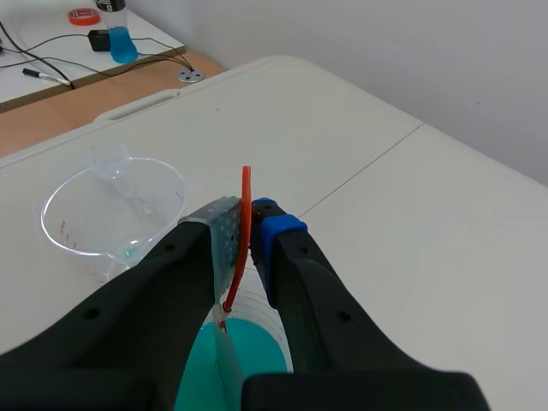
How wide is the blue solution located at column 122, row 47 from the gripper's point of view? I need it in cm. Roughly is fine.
approx. 6 cm

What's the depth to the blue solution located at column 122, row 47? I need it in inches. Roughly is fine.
approx. 35 in

